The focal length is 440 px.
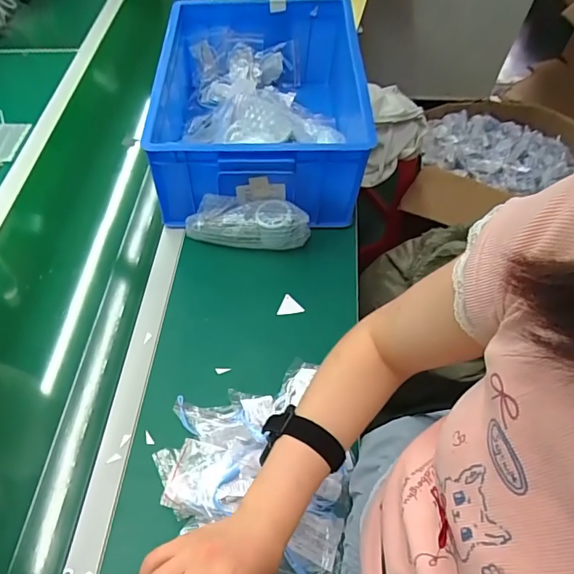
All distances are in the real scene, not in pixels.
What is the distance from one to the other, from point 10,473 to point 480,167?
1.490 metres

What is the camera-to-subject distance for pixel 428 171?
4.618ft

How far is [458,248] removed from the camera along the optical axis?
1.075 m

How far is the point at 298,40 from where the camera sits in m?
0.957

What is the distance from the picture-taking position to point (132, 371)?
622 mm

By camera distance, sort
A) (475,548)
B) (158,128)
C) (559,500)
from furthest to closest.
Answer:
(158,128)
(475,548)
(559,500)

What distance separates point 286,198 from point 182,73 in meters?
0.467

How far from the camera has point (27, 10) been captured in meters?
1.262

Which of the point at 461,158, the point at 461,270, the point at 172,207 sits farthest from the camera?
the point at 461,158

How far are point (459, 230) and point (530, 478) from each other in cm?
101.1

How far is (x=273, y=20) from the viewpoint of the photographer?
94.9cm

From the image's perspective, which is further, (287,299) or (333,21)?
(333,21)

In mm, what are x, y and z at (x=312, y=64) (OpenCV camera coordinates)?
(42, -459, 1023)

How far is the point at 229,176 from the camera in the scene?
0.701 metres

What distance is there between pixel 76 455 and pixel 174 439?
5.23 inches

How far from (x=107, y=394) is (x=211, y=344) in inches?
6.74

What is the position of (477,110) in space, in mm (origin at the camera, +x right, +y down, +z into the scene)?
(585, -544, 1603)

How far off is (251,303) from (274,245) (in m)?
0.115

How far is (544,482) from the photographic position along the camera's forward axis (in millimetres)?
211

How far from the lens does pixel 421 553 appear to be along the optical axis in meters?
0.299

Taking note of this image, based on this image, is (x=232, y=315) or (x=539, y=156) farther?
(x=539, y=156)

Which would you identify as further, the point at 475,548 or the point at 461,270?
the point at 461,270

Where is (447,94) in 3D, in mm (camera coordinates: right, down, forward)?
(637, -773, 2067)
